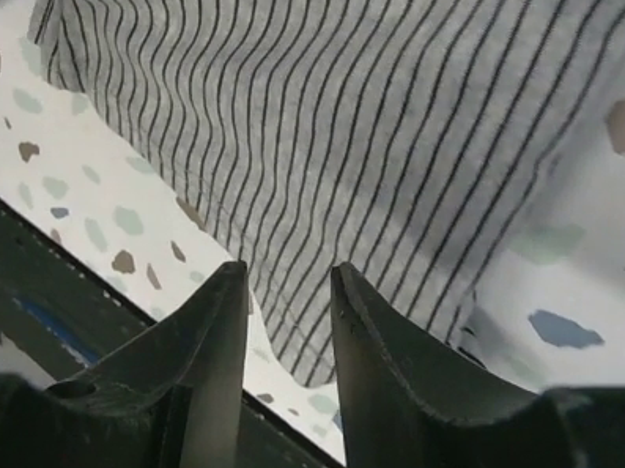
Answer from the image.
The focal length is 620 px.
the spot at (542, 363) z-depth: 18.9 cm
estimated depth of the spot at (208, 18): 18.6 cm
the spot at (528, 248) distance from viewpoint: 17.3 cm
